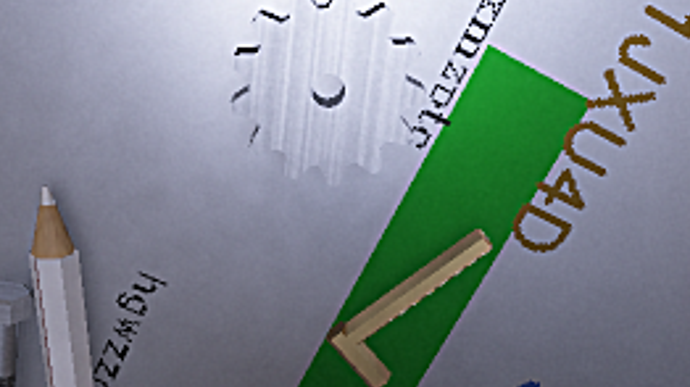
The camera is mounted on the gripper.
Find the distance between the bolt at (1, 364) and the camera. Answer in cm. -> 16.6 centimetres.
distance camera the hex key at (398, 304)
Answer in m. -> 0.169 metres.
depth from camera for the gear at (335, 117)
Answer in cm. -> 15.3 centimetres.
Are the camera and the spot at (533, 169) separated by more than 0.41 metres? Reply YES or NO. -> NO.
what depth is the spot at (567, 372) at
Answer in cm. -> 18.1 centimetres.
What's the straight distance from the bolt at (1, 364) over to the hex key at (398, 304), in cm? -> 8.1 centimetres.
